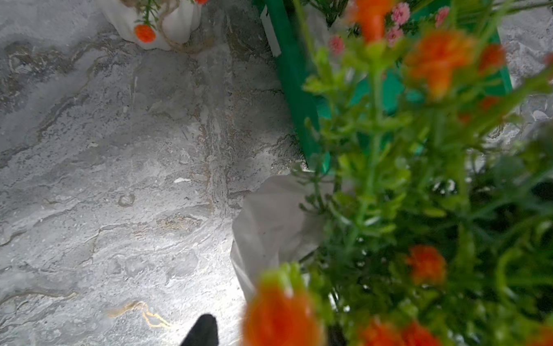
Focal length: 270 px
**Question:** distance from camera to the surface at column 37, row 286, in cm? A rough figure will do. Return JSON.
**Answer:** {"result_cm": 22}

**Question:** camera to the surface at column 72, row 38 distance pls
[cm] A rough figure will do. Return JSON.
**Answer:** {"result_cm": 24}

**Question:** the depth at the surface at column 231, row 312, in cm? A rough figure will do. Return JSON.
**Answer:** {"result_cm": 27}

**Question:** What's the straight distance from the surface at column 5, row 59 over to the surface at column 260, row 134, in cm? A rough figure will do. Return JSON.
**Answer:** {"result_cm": 22}

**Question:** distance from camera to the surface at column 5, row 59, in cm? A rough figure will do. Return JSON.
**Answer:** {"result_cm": 22}

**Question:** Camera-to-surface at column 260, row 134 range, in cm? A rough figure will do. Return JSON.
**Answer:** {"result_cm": 29}

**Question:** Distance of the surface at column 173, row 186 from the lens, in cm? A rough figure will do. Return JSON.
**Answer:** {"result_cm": 26}

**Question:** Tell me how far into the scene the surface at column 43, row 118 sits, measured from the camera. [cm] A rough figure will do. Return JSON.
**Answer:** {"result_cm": 23}

